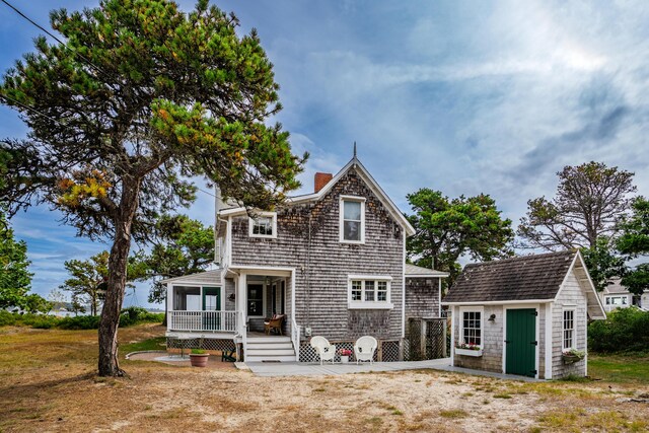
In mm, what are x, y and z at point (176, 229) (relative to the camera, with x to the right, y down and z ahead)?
(-4560, 407, 14195)

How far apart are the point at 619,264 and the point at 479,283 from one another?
1012 cm

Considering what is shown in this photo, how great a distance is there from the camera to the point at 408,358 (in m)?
19.6

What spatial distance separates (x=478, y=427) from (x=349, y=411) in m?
2.42

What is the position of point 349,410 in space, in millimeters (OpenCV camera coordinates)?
(481, 3752, 8898)

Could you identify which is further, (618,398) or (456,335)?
(456,335)

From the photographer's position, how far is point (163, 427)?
7559 mm

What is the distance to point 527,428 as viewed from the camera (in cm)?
742

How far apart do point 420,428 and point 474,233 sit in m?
25.8

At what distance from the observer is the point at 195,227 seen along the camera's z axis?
108 feet

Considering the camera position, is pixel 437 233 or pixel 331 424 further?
pixel 437 233

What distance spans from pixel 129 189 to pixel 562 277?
1230cm

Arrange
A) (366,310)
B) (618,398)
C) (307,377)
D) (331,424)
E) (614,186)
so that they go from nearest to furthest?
(331,424)
(618,398)
(307,377)
(366,310)
(614,186)

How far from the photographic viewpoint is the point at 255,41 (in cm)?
1090

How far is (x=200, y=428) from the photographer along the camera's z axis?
756cm

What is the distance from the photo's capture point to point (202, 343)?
19750 millimetres

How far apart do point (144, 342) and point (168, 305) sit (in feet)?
16.8

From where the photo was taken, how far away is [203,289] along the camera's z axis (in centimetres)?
2195

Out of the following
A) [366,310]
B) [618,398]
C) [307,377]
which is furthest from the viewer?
[366,310]

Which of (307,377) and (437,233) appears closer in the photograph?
(307,377)

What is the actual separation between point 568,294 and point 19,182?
15.2 meters

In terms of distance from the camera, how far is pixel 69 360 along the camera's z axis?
623 inches

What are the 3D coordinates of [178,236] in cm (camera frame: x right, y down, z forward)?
(-453, 63, 1431)
